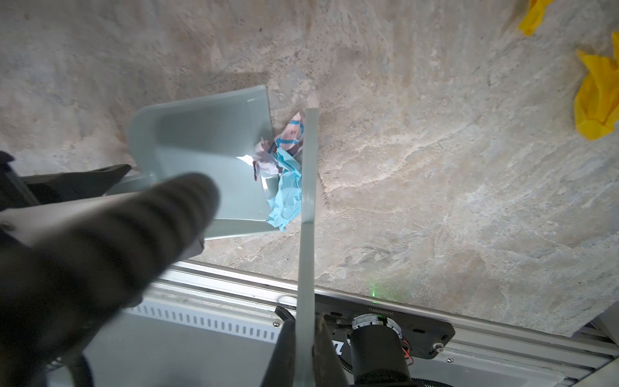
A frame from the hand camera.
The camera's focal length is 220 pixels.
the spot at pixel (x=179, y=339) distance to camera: 362 mm.
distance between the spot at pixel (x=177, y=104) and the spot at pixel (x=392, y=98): 180 mm.
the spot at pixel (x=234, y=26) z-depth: 158 mm.
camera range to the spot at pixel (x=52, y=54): 179 mm.
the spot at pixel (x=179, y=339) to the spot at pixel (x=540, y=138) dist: 503 mm.
